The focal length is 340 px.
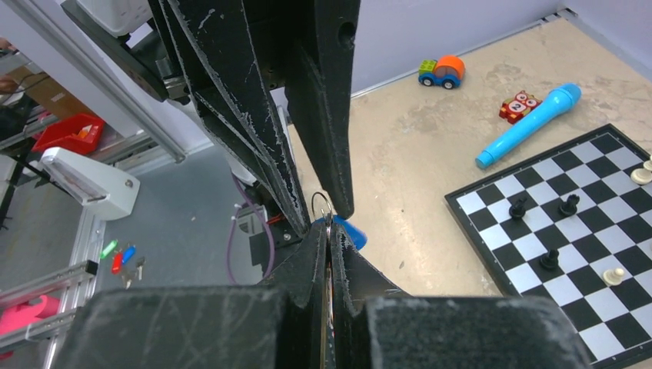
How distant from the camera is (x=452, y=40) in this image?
831 millimetres

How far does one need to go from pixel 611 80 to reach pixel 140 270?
1.044 m

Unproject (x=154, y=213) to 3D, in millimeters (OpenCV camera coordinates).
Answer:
(-426, 58, 797)

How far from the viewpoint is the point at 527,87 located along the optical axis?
0.696m

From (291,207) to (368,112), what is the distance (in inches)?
26.66

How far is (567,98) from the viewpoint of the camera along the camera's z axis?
60.8 centimetres

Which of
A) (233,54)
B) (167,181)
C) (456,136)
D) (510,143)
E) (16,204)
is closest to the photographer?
(233,54)

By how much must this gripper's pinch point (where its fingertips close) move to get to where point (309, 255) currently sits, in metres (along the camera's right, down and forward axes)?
(-0.005, -0.006, -0.045)

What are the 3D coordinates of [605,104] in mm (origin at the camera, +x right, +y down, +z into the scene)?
(518, -159, 625)

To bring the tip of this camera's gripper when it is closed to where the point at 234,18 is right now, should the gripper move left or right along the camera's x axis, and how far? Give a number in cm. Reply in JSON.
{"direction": "left", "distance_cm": 2.9}

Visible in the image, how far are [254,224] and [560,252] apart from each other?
0.542 meters

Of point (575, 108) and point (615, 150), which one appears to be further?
point (575, 108)

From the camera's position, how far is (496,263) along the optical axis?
513mm

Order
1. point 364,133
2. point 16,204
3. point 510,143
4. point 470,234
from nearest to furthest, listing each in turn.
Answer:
point 470,234
point 510,143
point 364,133
point 16,204

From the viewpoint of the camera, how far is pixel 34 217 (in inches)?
89.35

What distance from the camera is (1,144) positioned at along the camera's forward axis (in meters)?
1.263

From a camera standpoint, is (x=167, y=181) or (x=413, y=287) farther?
(x=167, y=181)

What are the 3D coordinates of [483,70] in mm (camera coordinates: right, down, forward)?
(344, -270, 756)

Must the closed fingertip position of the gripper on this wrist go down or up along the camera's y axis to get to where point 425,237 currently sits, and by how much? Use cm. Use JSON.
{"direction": "down", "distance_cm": 6.0}

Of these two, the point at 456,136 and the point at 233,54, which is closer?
the point at 233,54

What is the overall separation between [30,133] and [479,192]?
1.527 m

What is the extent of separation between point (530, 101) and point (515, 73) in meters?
0.107

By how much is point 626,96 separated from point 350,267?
787 millimetres

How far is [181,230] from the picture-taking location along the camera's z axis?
0.745 m

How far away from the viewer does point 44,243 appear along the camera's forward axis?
2088 mm

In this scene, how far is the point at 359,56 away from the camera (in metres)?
0.810

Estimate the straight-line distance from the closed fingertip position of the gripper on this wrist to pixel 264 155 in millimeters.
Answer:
49
